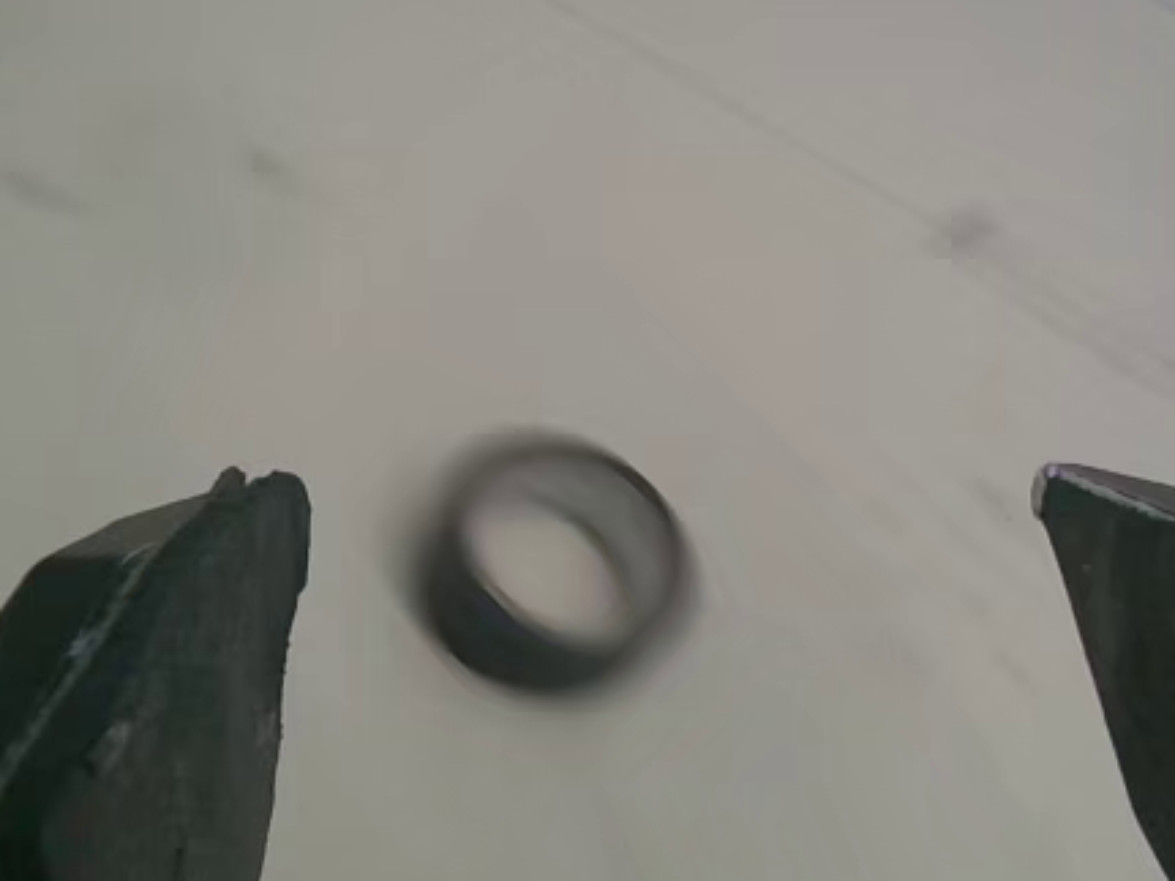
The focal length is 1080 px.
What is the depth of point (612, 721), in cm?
19.8
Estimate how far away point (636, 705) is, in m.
0.202
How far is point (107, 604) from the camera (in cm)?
6.6
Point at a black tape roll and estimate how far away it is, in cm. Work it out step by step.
Position in the image: (557, 473)
Endpoints: (440, 512), (669, 626)
Size in pixels = √((669 - 440)² + (626 - 512)²) = 256 px
Actual size ≈ 5.0 cm
Depth = focal length · actual size / size in pixels = 1080 · 5.0 / 256 = 21.1 cm
